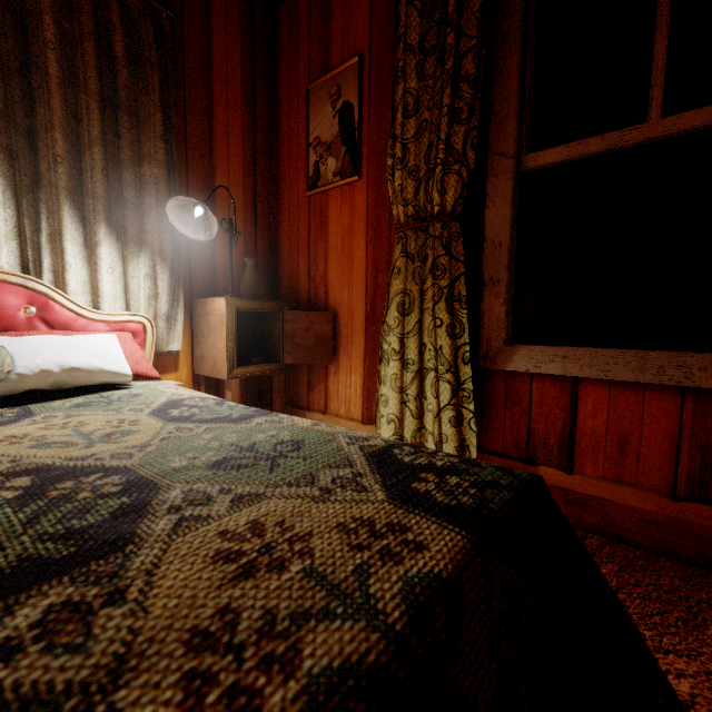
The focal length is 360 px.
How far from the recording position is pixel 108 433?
86 centimetres

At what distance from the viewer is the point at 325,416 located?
2.24m

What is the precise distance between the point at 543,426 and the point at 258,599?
1398 millimetres

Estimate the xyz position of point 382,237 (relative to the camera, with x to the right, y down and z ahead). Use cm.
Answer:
(14, -63, 188)

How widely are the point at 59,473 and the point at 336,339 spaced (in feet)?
5.29

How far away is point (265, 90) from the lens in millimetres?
2383

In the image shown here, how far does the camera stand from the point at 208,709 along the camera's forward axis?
245 mm

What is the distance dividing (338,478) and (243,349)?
185 centimetres

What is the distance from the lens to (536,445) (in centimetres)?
146

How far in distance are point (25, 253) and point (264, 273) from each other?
4.10ft

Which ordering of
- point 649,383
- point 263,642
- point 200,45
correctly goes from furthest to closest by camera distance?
point 200,45, point 649,383, point 263,642

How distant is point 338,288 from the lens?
6.89 feet

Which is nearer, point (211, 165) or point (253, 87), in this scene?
point (211, 165)

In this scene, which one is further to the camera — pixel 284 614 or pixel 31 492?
pixel 31 492

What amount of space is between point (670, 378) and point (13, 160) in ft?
8.39

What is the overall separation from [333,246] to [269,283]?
0.63 m

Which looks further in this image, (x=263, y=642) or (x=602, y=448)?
(x=602, y=448)

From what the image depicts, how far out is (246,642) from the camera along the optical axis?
29 cm

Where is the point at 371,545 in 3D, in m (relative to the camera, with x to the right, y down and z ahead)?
(0.02, 0.22, 0.42)

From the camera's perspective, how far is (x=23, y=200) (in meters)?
1.47

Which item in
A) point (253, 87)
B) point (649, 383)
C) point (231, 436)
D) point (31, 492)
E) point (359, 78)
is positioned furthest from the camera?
point (253, 87)

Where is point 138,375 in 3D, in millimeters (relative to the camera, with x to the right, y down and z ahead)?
(-896, 80, 1466)

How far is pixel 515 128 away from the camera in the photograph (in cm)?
142
